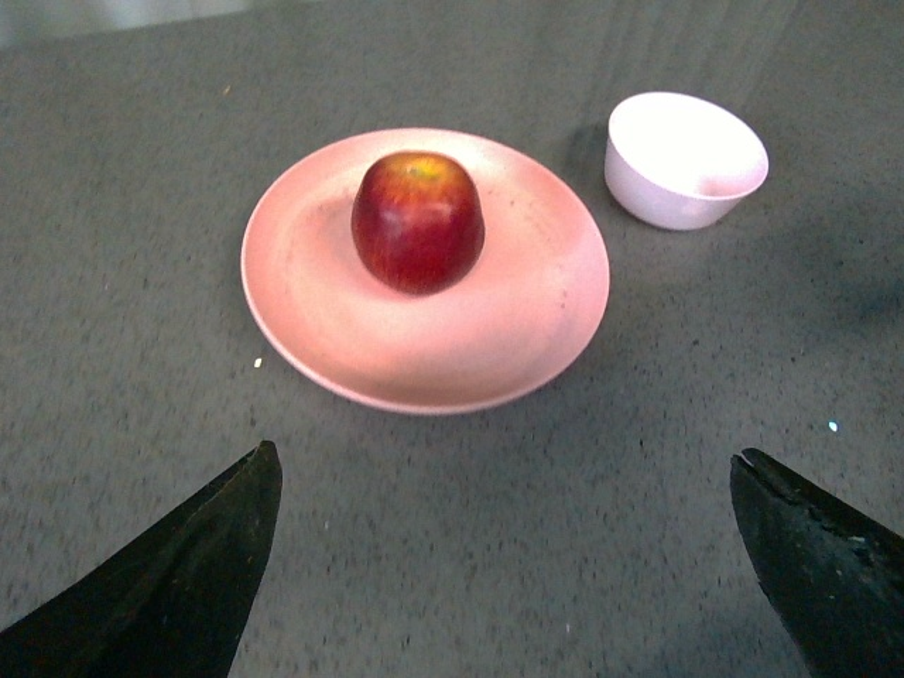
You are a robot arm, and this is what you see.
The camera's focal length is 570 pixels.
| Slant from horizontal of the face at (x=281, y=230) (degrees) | 47 |
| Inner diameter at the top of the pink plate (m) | 0.215 |
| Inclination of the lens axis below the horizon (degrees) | 55 |
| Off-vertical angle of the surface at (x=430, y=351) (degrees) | 88 |
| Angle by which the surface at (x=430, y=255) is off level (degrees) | 69 |
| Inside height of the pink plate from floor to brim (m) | 0.025 |
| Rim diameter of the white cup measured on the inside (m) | 0.114 |
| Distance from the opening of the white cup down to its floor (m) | 0.039 |
